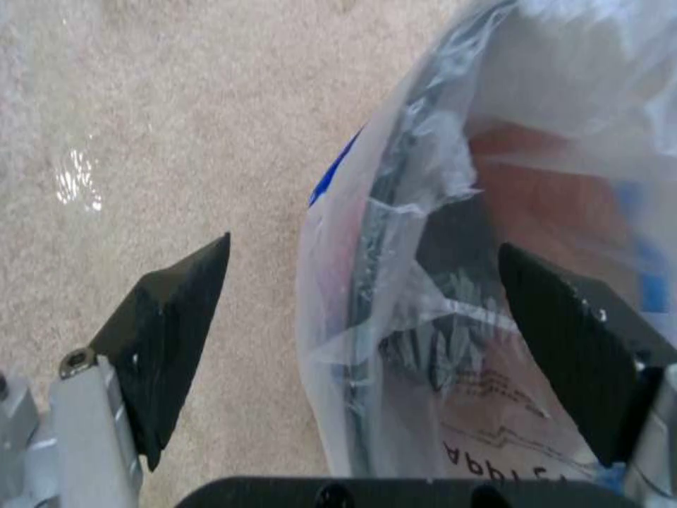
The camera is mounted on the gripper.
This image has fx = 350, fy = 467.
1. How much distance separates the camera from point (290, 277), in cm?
about 35.3 centimetres
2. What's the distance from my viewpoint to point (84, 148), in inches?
about 12.9 inches
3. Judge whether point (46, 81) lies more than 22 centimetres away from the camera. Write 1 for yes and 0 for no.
1
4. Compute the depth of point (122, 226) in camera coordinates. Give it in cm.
about 33.2 centimetres
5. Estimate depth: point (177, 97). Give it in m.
about 0.339 metres
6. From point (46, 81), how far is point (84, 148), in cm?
about 5.7 centimetres
